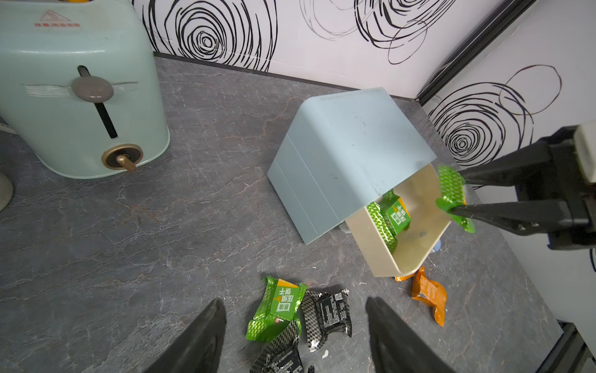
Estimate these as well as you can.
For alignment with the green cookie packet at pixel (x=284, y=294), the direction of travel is left.
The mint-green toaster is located 9.4 inches from the end effector's fingertips.
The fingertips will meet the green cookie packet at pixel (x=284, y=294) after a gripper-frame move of 0.6 inches left, 6.0 inches down and 4.8 inches forward.
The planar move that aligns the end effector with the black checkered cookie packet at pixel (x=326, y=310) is 1.6 inches right and 7.2 inches down.
